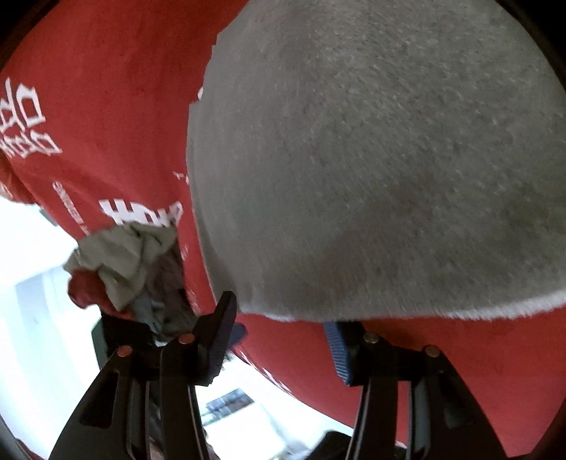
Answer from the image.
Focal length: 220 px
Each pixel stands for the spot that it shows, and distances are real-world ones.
The straight-line distance between the point at (175, 106) and the point at (134, 137) is 101 millimeters.
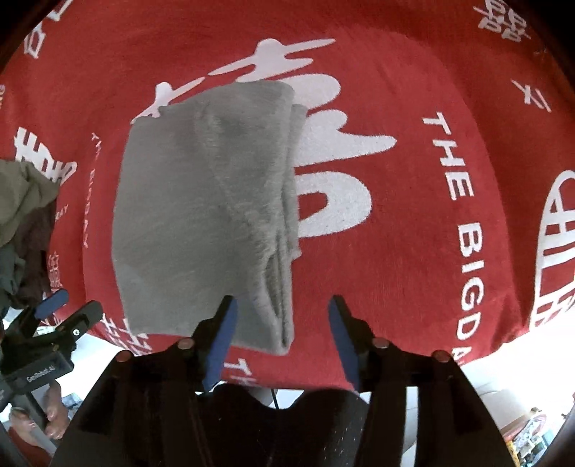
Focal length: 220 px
The straight-line distance between the point at (317, 149) and the point at (353, 237) is 92 millimeters.
